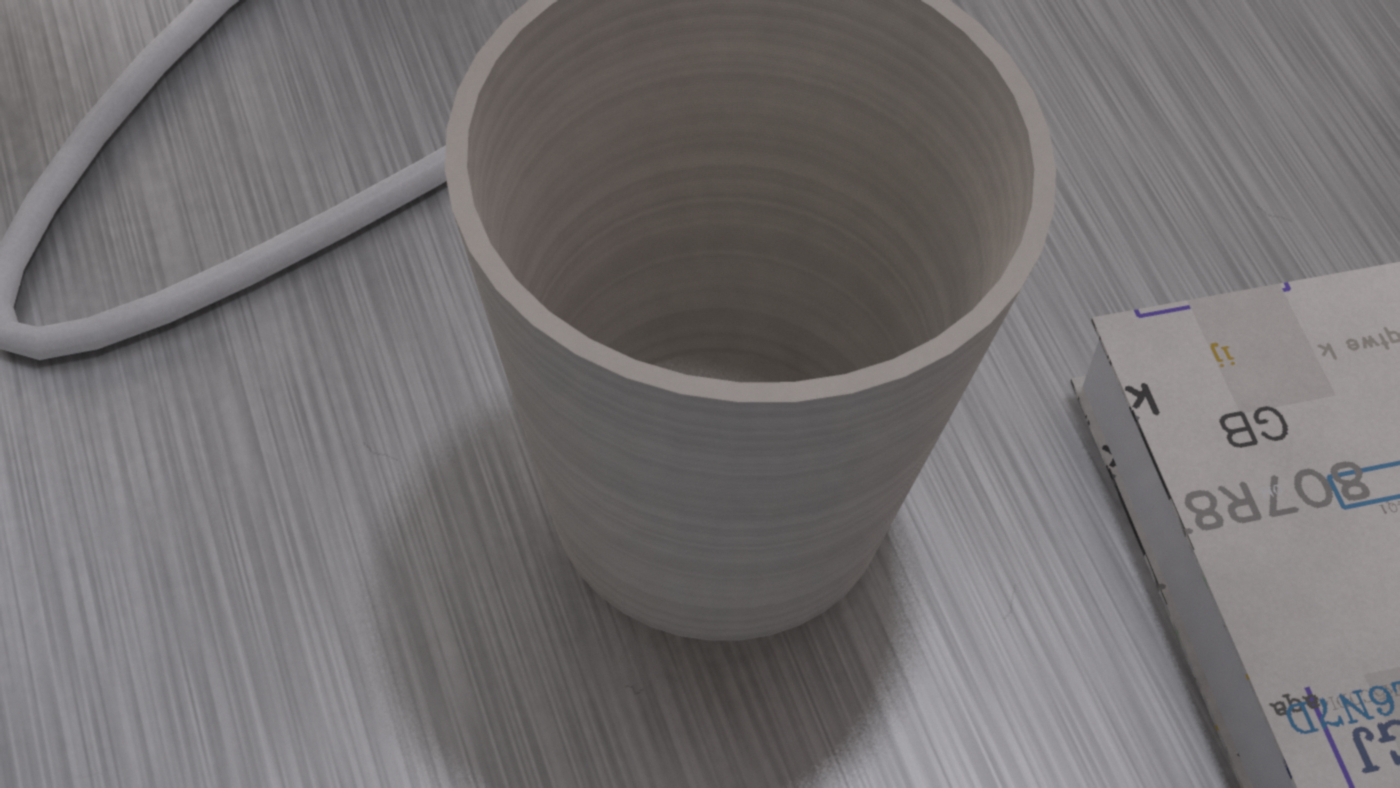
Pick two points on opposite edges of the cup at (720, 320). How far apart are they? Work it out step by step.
Physical size ≈ 6.9 cm
Endpoints: (488, 320), (1003, 320)
Apparent size = 1003 - 488 = 515 px
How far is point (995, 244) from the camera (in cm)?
29.0
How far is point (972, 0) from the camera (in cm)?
42.0
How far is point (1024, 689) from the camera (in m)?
0.331
